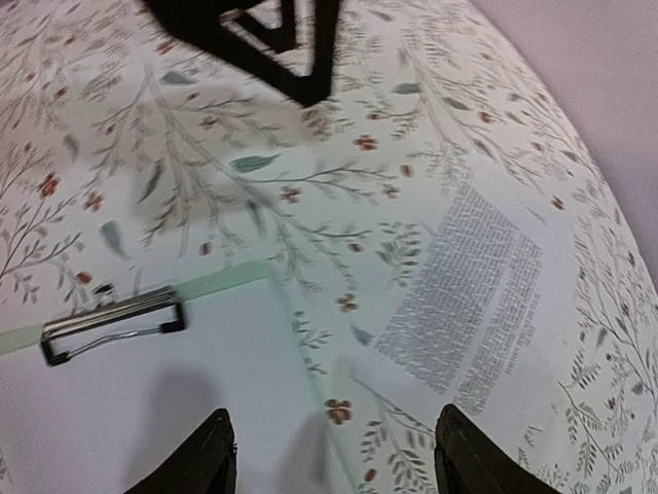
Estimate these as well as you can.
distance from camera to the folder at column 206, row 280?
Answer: approximately 20.5 centimeters
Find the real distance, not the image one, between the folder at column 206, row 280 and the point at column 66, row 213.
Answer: approximately 11.6 centimeters
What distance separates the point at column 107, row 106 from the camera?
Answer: approximately 23.0 centimeters
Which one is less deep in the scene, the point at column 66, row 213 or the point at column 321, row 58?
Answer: the point at column 321, row 58
